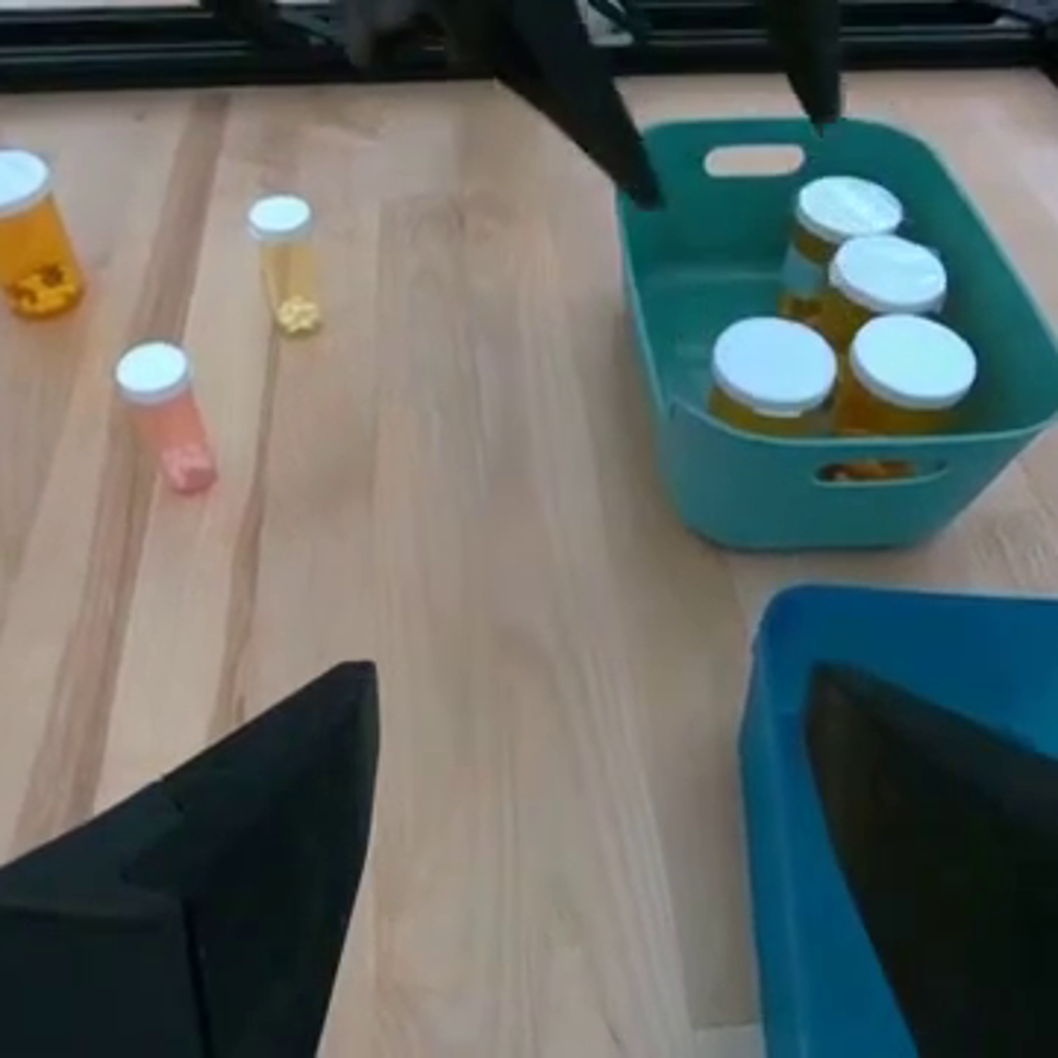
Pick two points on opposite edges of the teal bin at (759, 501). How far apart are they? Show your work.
True size: about 16.6 cm
Edge pixels: (639, 350), (1033, 308)
Size in pixels = sqrt((1033 - 639)^2 + (350 - 308)^2) = 396 px
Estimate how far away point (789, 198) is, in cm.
45.7
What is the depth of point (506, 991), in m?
0.281
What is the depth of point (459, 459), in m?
0.410
